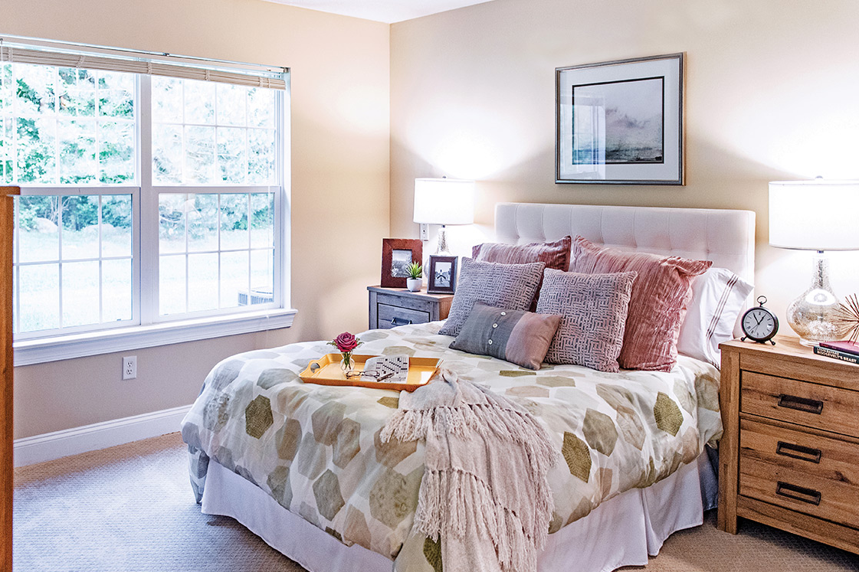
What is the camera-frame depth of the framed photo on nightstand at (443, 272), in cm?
470.7
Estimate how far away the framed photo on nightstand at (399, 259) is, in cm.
494.1
